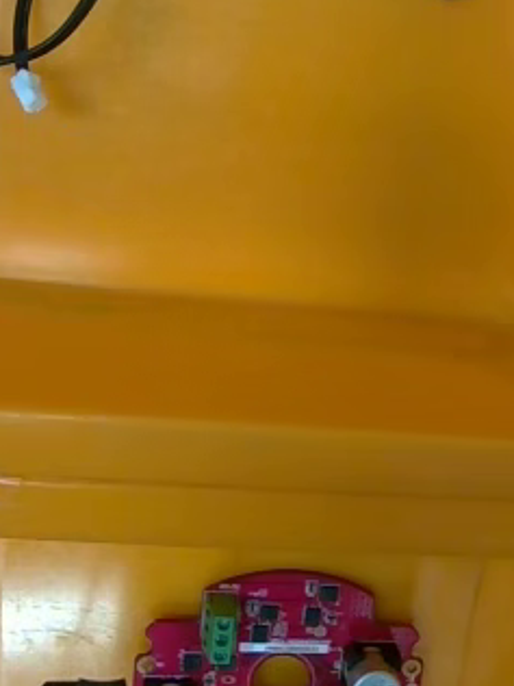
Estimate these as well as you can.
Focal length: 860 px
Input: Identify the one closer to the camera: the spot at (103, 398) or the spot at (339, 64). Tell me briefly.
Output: Should be the spot at (103, 398).
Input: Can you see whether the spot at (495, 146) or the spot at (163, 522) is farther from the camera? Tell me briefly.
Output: Looks like the spot at (495, 146).
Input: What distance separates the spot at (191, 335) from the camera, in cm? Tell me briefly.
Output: Somewhere near 21.6 cm.
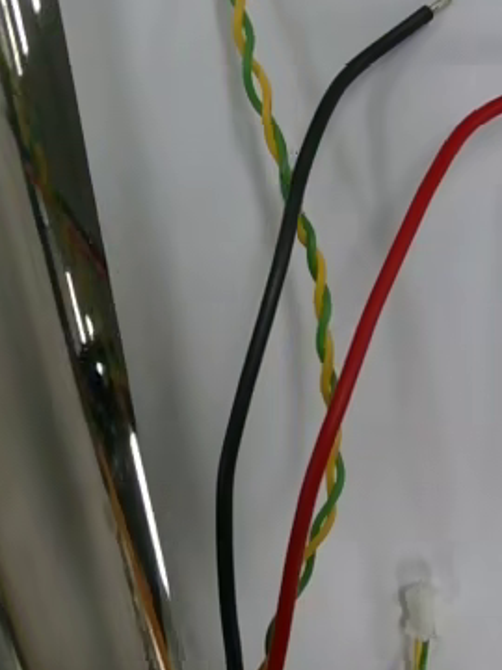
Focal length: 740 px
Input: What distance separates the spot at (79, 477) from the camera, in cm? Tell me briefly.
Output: Somewhere near 10.5 cm.
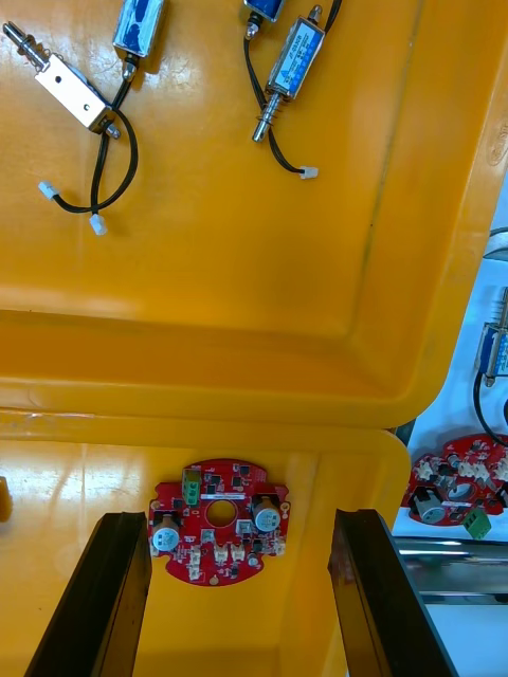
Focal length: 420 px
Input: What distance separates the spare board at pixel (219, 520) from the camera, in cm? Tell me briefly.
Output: Somewhere near 27.2 cm.
